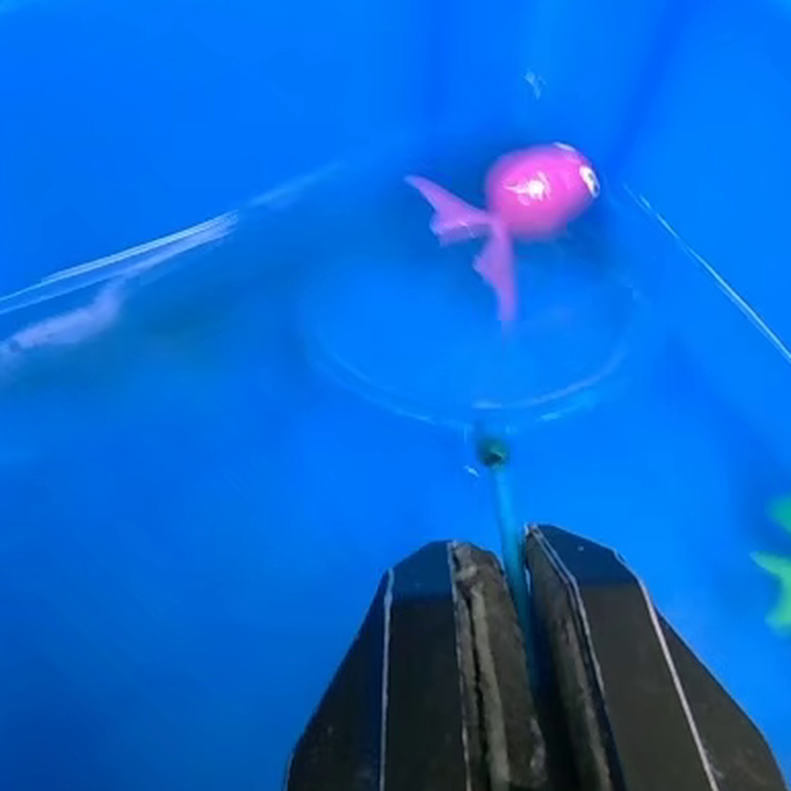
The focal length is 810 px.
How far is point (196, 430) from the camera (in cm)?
14.5
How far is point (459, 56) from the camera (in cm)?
15.2
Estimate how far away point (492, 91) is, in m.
0.161
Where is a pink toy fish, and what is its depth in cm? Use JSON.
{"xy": [543, 185], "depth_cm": 15.6}
